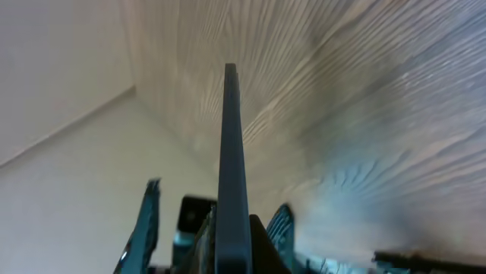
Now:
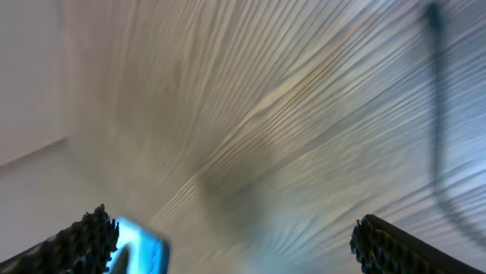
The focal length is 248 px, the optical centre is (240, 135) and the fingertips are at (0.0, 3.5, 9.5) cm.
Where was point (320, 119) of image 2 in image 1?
[441, 17]
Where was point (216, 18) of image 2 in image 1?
out of view
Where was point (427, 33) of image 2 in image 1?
out of view
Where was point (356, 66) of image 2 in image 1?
out of view
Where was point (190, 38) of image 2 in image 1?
out of view
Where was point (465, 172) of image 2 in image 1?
out of view
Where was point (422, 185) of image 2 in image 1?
out of view
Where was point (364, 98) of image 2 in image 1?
out of view
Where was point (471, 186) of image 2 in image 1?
out of view
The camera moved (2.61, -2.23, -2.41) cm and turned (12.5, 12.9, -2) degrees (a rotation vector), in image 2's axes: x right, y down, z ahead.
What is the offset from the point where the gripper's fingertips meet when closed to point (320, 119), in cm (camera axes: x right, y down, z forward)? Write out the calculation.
Match in image 1: (441, 17)
Lens distortion: small
With the camera's turn undone = (441, 17) rotated by (-12.5, -12.9, 2) degrees = (355, 94)
Shift in x = 355 - 320 = 35 px
Pixels from centre = 355 - 240 = 115 px
Depth = (focal length * move right - pixels from centre * move ahead) / shift = (248 * 2.61 - 115 * (-2.41)) / 35 = (647.28 - (-277.15)) / 35 = 924.43 / 35 = 26.4 cm
Right of the camera = (x - centre x) * depth / focal length = (320 - 240) * 26.4 / 248 = 8.5 cm
Down from the camera = (y - centre y) * depth / focal length = (119 - 135) * 26.4 / 248 = -1.7 cm
From the fingertips = (right, down, depth) - fingertips = (8.5, -1.7, 26.4) - (0.0, 3.5, 9.5) = (8.5, -5.2, 16.9) cm
If I closed now, would that point be between the fingertips? no
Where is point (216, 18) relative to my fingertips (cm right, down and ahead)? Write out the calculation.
Match in image 1: out of view, so can't triangulate
Estimated depth ~ 27.2 cm
Right of the camera ~ -2.8 cm
Down from the camera ~ -13.0 cm
From the fingertips = (right, down, depth) - fingertips = (-2.8, -13.0, 27.2) - (0.0, 3.5, 9.5) = (-2.8, -16.5, 17.7) cm
If I closed now, would that point be between the fingertips? no
